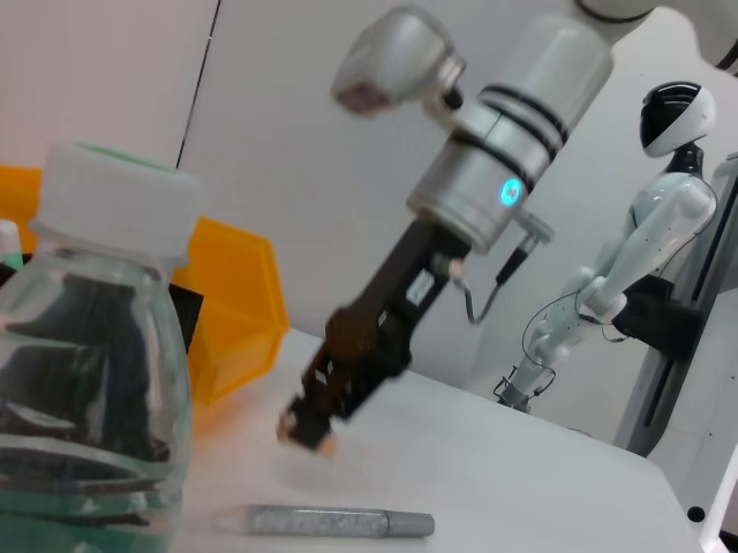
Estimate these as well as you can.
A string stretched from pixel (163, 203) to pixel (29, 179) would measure 0.43 m.
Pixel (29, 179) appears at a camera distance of 0.52 m.
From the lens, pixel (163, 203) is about 0.14 m away.
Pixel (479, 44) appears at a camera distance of 0.75 m.
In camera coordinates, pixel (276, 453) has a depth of 0.46 m.
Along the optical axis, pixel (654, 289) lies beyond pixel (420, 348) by 1.15 m.
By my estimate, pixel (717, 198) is 1.93 m from the camera.
